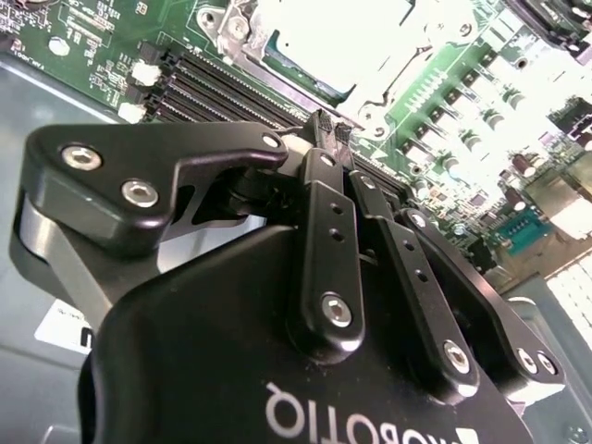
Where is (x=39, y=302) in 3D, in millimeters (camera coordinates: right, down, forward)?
(-74, 24, 105)

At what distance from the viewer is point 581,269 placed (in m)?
0.18

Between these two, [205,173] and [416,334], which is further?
[205,173]

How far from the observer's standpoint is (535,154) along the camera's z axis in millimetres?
190

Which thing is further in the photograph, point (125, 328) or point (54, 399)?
point (54, 399)

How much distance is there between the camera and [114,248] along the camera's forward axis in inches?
2.89

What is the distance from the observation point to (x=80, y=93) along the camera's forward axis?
17.6 cm

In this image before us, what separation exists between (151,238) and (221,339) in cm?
2.7

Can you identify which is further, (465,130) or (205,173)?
(465,130)

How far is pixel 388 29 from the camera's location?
14.9cm

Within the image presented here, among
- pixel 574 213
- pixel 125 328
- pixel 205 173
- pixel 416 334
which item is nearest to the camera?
pixel 125 328

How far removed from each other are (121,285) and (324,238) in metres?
0.04

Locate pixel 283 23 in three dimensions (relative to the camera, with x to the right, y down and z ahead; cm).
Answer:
(-0.4, -8.0, 14.8)

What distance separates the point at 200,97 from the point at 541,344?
16.3cm

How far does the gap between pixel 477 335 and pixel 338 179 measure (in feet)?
0.20

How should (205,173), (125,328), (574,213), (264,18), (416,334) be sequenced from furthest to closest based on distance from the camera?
(574,213) > (264,18) > (205,173) > (416,334) > (125,328)

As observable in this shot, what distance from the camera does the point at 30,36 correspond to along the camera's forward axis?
6.32 inches

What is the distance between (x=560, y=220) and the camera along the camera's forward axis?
0.18 m

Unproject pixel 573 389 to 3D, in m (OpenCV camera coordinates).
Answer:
(0.120, 0.073, 0.156)

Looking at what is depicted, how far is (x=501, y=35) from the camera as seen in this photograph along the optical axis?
0.509ft

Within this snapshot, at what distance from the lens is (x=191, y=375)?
5.6 centimetres

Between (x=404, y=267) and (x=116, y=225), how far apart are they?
0.223 feet
